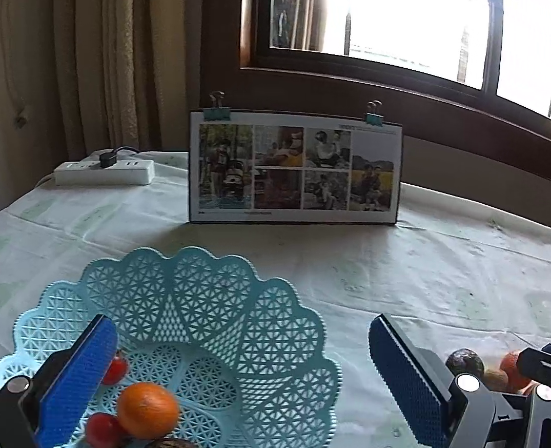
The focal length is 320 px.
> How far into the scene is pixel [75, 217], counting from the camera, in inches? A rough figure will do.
Around 15 in
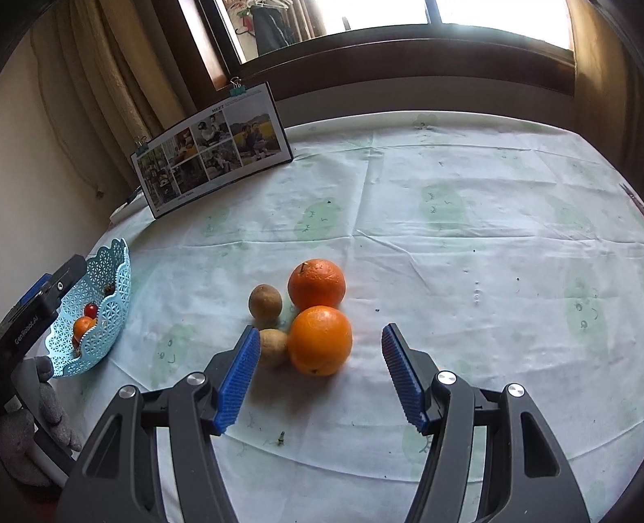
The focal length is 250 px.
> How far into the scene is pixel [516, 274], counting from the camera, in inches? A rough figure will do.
Around 6 in
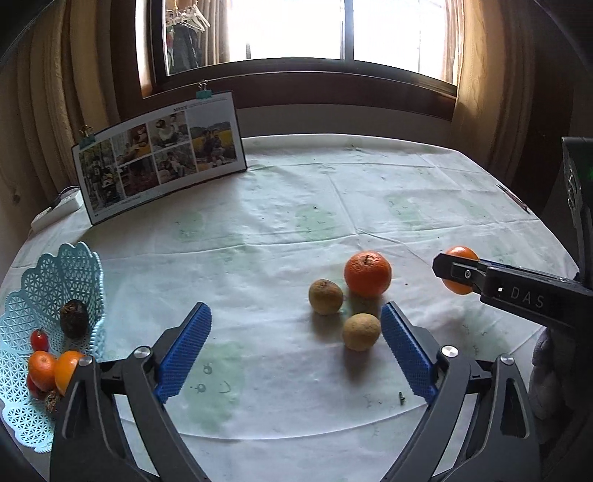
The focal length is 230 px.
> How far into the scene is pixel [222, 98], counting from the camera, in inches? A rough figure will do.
Around 12 in
